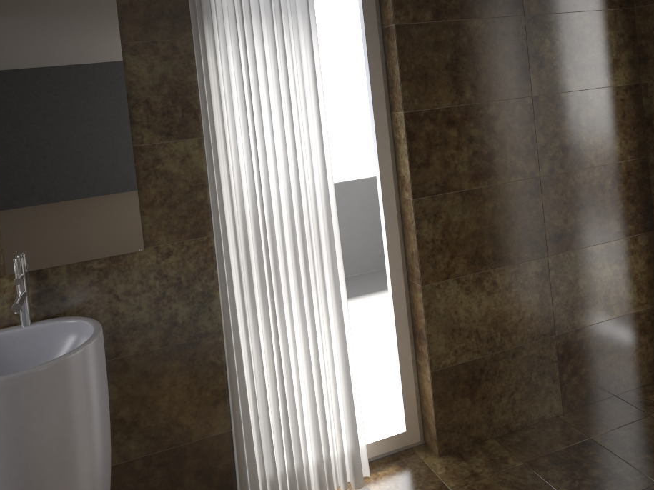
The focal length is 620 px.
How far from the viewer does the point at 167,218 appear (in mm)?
2213

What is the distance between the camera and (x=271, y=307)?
2372 millimetres

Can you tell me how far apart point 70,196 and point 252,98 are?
70 cm

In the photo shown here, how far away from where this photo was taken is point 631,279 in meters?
3.00

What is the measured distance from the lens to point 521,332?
2833 mm

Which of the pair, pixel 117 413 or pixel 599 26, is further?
pixel 599 26

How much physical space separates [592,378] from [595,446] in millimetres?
366

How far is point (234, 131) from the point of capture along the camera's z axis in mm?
2185

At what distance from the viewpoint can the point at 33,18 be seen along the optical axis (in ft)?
6.30

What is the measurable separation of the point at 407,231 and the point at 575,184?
83 centimetres

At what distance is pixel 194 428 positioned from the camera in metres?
2.40

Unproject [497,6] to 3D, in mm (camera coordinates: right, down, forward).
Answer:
(736, -1005, 2497)

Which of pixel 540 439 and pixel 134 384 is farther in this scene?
pixel 540 439

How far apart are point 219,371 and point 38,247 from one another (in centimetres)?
77

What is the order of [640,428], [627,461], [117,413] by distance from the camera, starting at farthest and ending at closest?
[640,428] > [627,461] > [117,413]

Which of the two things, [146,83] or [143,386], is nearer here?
[146,83]

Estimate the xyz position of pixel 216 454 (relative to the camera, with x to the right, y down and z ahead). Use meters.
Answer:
(-0.40, 0.73, 2.45)

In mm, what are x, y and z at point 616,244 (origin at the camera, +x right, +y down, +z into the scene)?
(1348, -4, 2938)

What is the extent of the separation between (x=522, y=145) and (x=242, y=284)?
1.33 metres

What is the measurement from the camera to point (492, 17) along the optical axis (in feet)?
8.20

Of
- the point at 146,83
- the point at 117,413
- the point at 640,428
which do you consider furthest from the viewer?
the point at 640,428

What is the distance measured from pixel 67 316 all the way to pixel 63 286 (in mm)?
100

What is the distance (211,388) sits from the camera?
94.2 inches
